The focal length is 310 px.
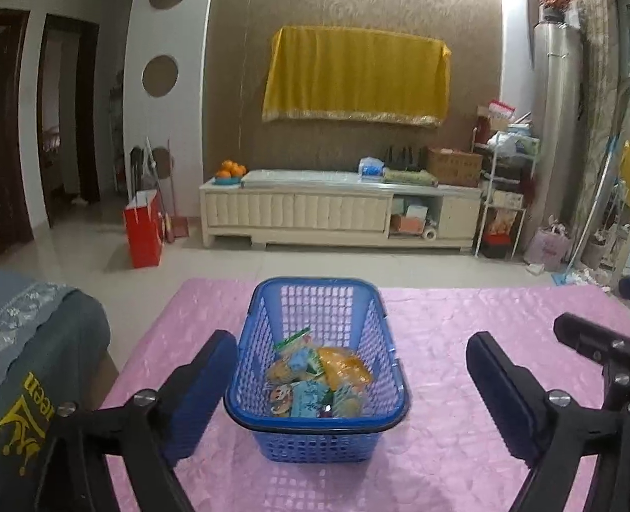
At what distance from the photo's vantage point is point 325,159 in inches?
78.04

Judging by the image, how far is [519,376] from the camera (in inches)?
3.21

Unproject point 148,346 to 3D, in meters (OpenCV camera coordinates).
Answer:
(-0.300, 0.160, 0.481)

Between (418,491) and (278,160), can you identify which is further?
(278,160)

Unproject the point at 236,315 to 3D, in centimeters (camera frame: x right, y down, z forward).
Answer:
(-15.3, 11.5, 58.5)

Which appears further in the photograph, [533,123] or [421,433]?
[533,123]

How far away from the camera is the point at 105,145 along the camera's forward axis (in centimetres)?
270.9

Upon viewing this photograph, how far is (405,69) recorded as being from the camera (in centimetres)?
162.5

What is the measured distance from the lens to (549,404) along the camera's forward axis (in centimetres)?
6.6

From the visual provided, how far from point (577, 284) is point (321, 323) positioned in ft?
6.099

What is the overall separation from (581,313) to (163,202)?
2372mm

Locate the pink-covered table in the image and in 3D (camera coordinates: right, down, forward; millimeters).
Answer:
[447, 464], at (155, 261, 295)

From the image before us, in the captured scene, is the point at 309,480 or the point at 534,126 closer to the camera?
the point at 309,480

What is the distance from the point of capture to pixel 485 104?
1.731 meters

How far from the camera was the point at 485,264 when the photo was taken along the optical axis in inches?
67.67

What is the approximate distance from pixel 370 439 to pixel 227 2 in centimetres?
234.6

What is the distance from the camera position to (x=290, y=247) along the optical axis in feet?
6.198

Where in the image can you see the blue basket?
[318,439]

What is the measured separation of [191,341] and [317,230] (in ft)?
4.451
